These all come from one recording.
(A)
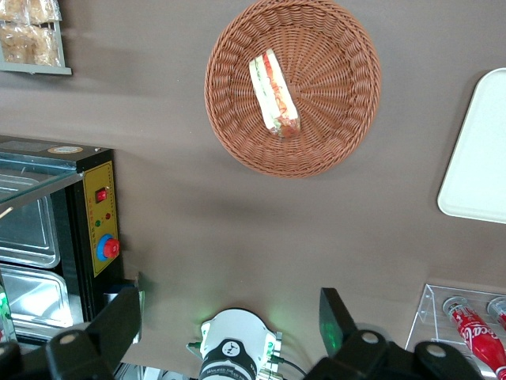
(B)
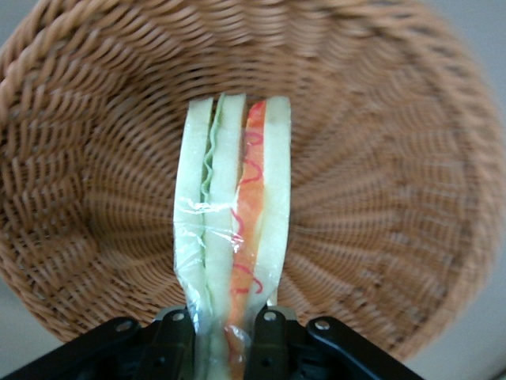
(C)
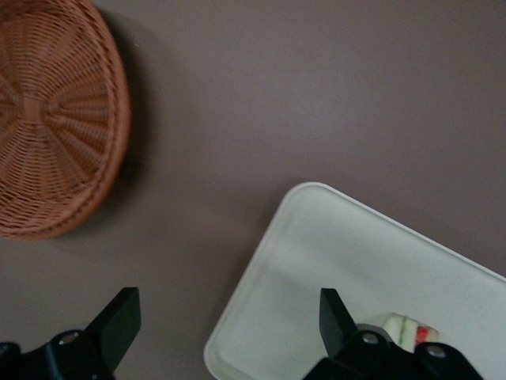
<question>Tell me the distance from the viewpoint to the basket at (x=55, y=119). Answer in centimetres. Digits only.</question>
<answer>36</answer>
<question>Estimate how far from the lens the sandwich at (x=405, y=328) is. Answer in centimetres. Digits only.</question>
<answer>32</answer>
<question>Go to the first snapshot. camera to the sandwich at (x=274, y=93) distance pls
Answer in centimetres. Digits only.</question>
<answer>48</answer>
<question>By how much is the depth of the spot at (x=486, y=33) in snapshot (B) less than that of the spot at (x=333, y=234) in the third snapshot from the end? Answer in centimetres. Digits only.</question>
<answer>47</answer>
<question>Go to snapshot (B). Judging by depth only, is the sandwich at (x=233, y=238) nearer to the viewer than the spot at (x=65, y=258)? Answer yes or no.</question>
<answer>Yes.</answer>
